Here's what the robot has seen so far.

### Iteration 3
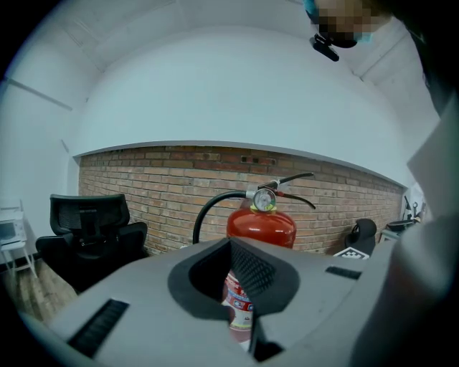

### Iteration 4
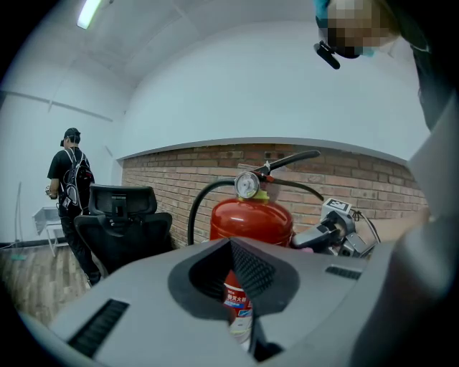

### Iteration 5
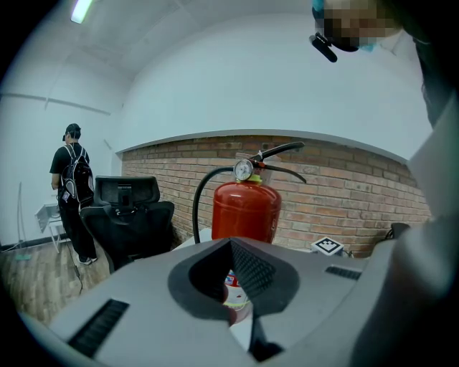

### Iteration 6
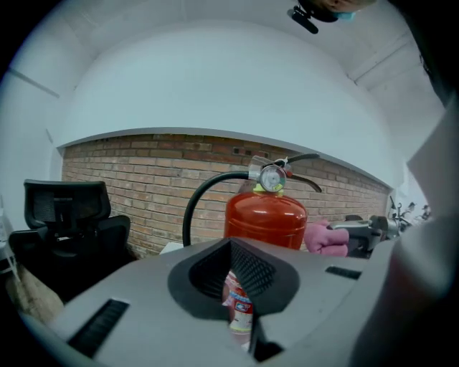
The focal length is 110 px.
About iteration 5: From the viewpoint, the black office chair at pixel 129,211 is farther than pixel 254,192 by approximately 21.7 centimetres.
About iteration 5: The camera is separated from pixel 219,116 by 58.7 centimetres.
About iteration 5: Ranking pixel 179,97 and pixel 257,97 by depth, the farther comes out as pixel 179,97.
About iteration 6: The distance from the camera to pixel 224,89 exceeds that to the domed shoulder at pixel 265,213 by 37.1 centimetres.
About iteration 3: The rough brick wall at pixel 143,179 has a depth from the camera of 71.4 centimetres.
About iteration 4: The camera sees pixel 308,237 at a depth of 15.4 centimetres.
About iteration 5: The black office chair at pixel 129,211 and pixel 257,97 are 87.1 centimetres apart.
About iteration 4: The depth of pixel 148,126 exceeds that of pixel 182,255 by 82.8 centimetres.
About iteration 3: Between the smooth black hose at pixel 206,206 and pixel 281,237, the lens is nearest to pixel 281,237.
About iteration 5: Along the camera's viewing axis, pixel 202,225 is 83.8 centimetres out.
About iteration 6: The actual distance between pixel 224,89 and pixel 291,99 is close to 41.7 centimetres.
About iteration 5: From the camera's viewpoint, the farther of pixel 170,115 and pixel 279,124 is pixel 170,115.
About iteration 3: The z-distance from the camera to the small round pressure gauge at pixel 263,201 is 16.9 centimetres.
